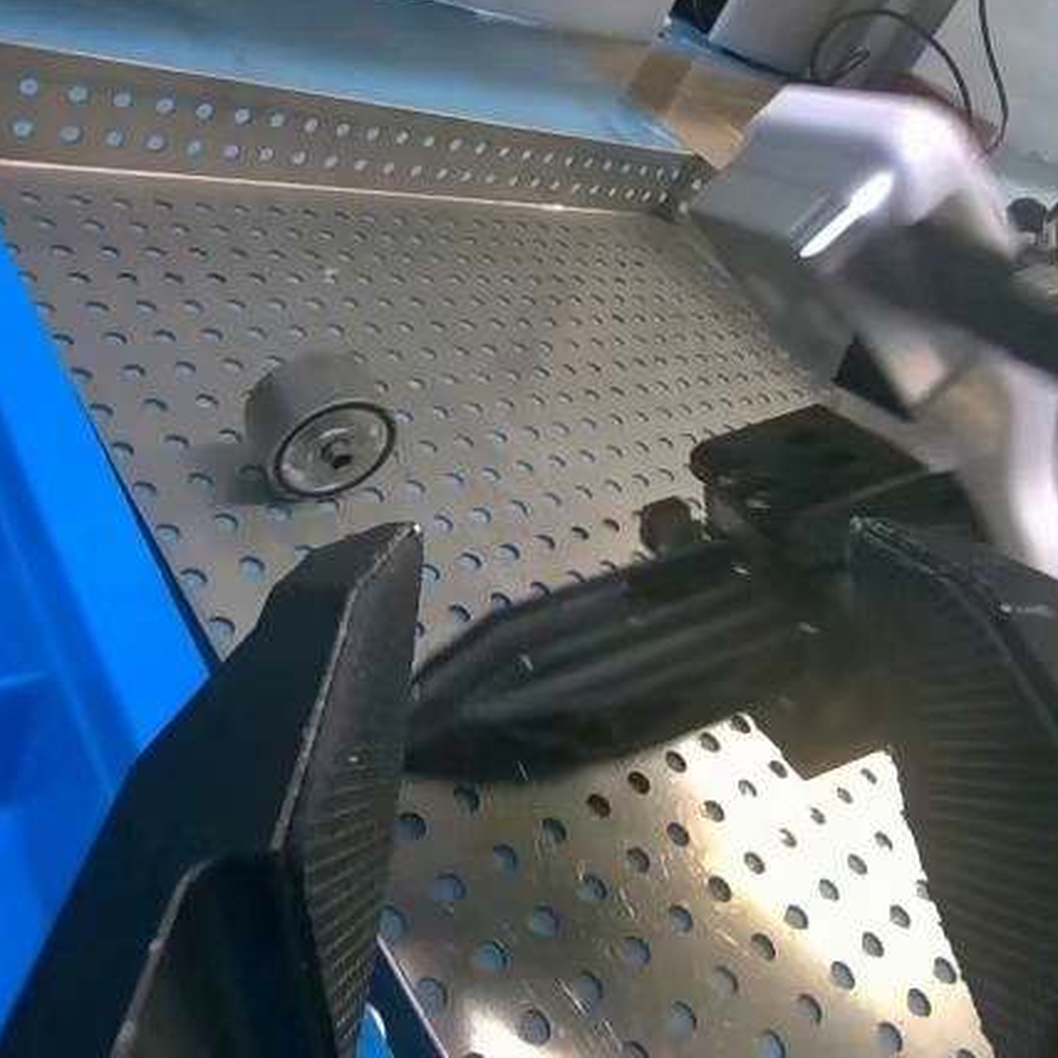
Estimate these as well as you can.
Question: Tell me if the metal roller at pixel 320,424 would slide into a 0.043 m opening without touching the sides. Yes or no?
Answer: yes

